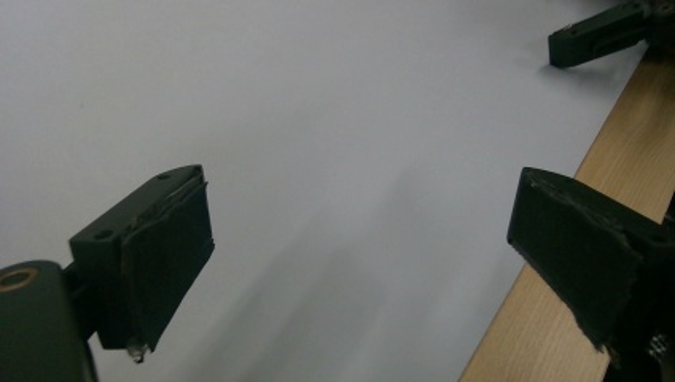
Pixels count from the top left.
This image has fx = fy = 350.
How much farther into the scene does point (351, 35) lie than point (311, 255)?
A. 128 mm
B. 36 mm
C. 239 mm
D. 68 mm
D.
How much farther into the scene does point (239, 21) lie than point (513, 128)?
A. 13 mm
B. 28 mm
B.
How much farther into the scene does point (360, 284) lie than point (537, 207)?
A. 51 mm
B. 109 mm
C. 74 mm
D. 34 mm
A.
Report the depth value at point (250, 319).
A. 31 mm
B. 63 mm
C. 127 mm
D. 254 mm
C.
